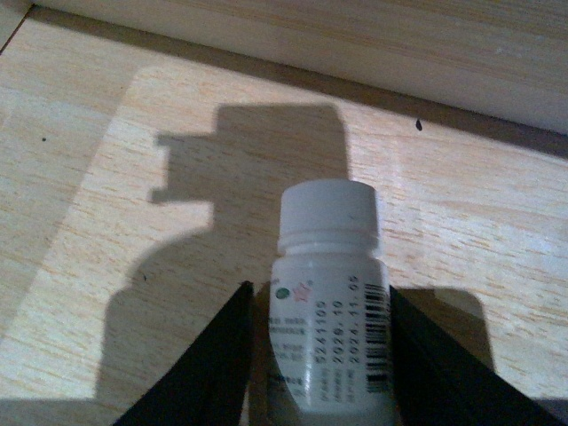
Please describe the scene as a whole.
The photo looks onto a pale wooden surface bordered by a raised wooden edge along the top. A white capped bottle with printed markings stands between dark gripper fingers at the bottom of the view. Shadows of the bottle and the fingers fall across the wood.
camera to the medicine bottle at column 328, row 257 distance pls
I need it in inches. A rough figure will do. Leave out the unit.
3
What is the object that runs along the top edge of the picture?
It is a raised piece of light-coloured wood.
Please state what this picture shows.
A small white bottle with a white cap is positioned between two dark gripper fingers above a light wooden surface.
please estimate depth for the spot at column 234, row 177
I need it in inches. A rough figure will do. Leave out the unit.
5
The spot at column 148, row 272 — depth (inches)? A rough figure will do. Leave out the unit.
4
